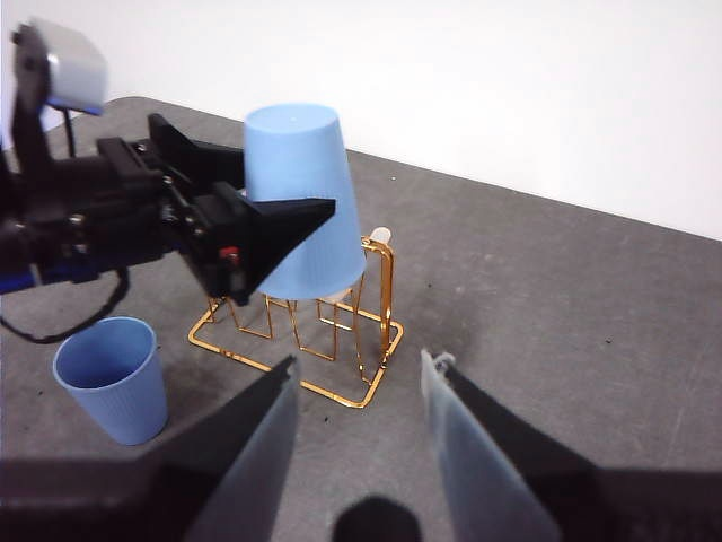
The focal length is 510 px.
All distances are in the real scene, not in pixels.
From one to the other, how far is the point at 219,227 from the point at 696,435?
51.6 cm

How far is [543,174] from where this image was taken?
2.662 ft

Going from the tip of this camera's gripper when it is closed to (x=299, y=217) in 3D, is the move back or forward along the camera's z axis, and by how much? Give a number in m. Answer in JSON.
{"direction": "forward", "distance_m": 0.164}

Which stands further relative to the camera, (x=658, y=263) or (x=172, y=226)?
(x=658, y=263)

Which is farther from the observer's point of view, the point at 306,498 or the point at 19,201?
the point at 306,498

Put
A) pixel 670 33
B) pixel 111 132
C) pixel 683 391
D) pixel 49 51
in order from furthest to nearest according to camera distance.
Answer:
pixel 111 132
pixel 670 33
pixel 683 391
pixel 49 51

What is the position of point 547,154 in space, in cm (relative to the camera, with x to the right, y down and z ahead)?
(27.5, -17.8, 78.9)

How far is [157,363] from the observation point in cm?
46.7

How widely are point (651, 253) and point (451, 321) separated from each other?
331 mm

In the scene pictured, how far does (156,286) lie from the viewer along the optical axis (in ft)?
2.136

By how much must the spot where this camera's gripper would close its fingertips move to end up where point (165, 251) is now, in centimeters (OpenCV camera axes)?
(-11.7, -3.6, 15.9)

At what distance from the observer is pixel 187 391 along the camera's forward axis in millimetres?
536

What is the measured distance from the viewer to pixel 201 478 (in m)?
0.068

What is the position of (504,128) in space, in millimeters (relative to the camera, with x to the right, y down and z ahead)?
(209, -219, 791)

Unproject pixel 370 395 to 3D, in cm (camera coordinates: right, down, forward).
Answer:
(0.1, 13.4, 53.7)

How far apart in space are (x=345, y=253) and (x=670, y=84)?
22.16 inches

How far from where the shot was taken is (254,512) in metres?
0.092

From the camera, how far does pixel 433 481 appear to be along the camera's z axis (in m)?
0.474

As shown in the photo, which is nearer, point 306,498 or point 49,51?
point 49,51

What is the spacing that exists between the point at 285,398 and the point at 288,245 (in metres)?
0.199

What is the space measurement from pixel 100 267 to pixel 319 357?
328mm

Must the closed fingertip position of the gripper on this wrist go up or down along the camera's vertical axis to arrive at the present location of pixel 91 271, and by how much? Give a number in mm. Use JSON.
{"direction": "up", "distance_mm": 25}

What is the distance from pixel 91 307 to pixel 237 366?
20.8 centimetres

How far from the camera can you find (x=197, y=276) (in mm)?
286

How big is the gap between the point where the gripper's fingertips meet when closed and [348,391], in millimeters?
422

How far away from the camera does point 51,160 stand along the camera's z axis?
256mm

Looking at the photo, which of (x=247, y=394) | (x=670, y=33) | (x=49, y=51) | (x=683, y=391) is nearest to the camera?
(x=247, y=394)
